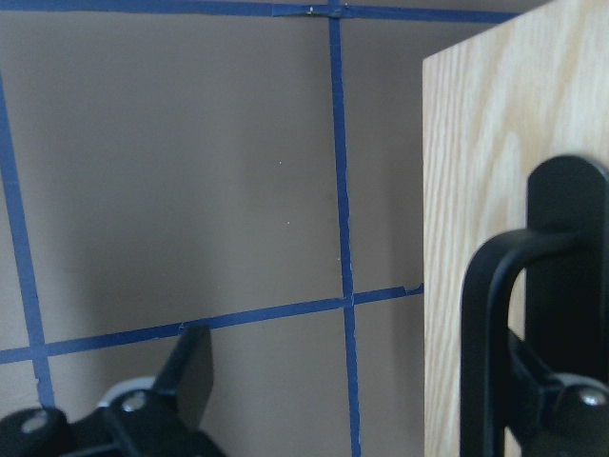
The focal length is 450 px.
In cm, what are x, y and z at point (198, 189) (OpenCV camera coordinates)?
(-8.7, -2.8, 33.9)

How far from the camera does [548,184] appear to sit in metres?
0.154

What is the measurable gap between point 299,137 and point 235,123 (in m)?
0.051

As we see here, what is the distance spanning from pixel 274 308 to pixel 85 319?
142mm

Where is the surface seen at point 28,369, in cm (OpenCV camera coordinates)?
(-20.6, 10.3, 32.0)

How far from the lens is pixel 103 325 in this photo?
0.331 m

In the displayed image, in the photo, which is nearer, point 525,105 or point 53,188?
point 525,105

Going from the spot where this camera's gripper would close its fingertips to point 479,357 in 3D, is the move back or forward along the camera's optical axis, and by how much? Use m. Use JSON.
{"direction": "back", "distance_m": 0.029}

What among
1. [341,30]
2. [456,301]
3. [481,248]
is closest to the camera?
[481,248]

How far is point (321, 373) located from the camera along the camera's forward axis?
38.8 centimetres

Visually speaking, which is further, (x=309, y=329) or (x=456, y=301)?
(x=309, y=329)

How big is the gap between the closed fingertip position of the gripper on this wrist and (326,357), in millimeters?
240

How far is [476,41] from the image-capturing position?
208 mm

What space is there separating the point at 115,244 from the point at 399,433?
12.00 inches

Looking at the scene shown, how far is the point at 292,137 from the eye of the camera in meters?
0.354

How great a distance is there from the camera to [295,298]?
1.221 feet

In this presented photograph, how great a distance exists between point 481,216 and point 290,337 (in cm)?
21.7

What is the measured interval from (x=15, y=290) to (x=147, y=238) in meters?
0.095

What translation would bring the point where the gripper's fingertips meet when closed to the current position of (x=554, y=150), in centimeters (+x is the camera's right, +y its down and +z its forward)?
(8.1, -6.8, 1.0)

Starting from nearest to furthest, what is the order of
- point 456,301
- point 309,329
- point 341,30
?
point 456,301 < point 341,30 < point 309,329

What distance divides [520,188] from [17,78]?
31.5 centimetres

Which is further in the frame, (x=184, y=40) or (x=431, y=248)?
(x=184, y=40)

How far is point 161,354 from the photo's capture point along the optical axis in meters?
0.346

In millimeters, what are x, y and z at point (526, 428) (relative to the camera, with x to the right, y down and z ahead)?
(53, 50, 110)

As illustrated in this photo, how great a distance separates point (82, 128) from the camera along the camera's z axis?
0.310 m

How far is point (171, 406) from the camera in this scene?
0.107 metres

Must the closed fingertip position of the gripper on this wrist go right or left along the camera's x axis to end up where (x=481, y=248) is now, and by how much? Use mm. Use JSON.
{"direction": "right", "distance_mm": 42}
